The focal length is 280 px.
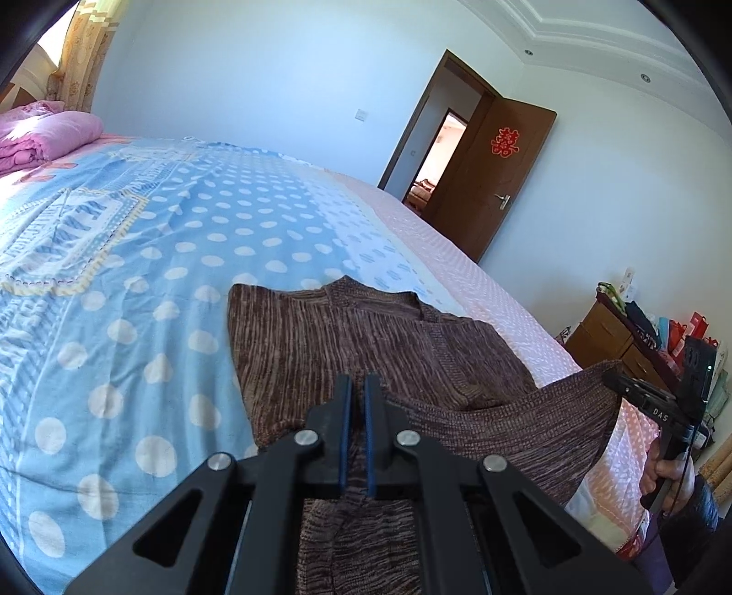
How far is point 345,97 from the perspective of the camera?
1747 mm

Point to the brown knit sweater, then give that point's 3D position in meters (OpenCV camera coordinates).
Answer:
[366,339], at (0.010, 0.030, 0.307)

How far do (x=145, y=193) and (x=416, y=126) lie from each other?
426.5 centimetres

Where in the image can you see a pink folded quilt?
(46, 137)

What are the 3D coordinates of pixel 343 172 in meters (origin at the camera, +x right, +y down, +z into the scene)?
(-0.123, -1.196, 2.184)

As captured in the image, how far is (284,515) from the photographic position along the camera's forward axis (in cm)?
5.1

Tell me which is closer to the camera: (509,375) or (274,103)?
(509,375)

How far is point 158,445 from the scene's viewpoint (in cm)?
13.5

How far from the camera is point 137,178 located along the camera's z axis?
0.411 m

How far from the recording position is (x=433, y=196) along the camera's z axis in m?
2.883

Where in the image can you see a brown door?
(499, 179)

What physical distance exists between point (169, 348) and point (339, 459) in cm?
19.9

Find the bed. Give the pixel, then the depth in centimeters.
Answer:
(137, 275), 24.0 centimeters

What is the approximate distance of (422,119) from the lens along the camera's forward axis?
135.93 inches

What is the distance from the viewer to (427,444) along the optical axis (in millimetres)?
78

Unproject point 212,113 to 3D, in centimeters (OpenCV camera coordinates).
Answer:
(-106.0, -144.8, 145.6)

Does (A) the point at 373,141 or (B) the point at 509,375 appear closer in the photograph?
(B) the point at 509,375

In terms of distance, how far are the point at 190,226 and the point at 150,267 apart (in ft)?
0.438

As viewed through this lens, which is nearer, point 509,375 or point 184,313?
point 184,313

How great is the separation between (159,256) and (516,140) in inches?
111.37

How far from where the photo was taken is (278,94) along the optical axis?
5.115 ft
